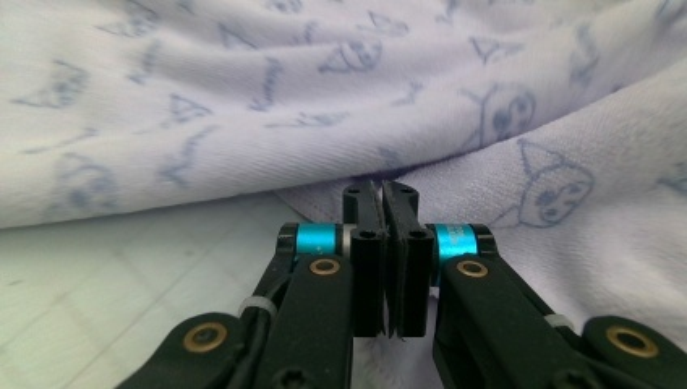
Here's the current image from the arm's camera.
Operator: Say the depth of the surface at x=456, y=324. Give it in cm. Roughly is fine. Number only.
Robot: 7
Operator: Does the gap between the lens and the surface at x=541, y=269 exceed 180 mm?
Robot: no
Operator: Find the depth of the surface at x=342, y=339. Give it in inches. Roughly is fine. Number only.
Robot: 2
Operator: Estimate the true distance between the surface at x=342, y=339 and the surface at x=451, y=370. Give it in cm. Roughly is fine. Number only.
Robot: 3
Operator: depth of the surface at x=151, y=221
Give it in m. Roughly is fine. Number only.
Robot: 0.13
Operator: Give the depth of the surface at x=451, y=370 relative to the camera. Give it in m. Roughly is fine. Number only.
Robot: 0.07
